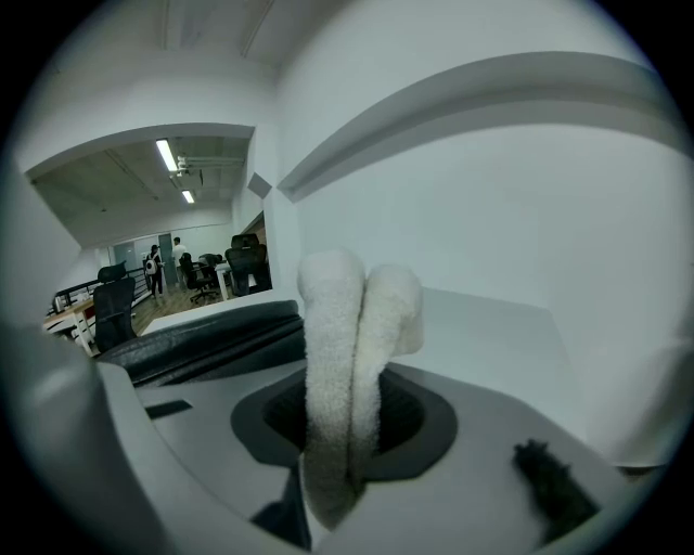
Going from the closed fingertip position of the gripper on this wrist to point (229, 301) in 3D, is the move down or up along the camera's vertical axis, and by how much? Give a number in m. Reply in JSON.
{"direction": "down", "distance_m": 0.047}

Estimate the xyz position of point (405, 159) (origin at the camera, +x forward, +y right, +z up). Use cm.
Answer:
(58.1, 23.6, 50.2)

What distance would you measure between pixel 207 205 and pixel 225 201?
0.604m

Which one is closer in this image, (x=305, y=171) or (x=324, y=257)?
(x=324, y=257)

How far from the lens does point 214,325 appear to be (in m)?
0.105

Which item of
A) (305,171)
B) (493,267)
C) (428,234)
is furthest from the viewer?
(305,171)

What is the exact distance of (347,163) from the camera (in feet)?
2.682

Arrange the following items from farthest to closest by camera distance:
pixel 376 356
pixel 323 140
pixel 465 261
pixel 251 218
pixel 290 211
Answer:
pixel 251 218
pixel 290 211
pixel 323 140
pixel 465 261
pixel 376 356

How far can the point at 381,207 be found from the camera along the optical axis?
728 millimetres

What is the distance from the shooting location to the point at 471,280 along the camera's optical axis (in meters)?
0.504

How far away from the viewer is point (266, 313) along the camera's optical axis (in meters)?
0.143

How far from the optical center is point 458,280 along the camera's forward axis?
1.774 ft

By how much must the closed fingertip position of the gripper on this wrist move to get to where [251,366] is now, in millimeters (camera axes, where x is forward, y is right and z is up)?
(11, -76, -22)

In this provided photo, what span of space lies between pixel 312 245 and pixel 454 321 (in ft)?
3.681

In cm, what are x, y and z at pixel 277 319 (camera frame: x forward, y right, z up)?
(14.9, -7.0, -3.9)

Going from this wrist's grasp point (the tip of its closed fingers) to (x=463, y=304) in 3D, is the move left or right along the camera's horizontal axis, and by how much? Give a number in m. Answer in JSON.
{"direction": "right", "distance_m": 0.360}

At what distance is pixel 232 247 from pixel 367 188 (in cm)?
176.1

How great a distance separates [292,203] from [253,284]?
48.57 inches

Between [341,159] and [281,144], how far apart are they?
2.270 feet

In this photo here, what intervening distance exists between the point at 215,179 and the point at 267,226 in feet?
13.452

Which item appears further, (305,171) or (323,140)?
(305,171)

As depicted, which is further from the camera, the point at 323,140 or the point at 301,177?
the point at 301,177

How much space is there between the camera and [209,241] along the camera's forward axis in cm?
442.4

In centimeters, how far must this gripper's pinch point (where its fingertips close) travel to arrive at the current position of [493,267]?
59.6

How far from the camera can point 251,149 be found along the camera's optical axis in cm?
120.2

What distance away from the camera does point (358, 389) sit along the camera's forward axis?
69mm

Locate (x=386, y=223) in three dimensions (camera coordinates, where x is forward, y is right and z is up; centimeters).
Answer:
(72.8, 17.5, 25.6)
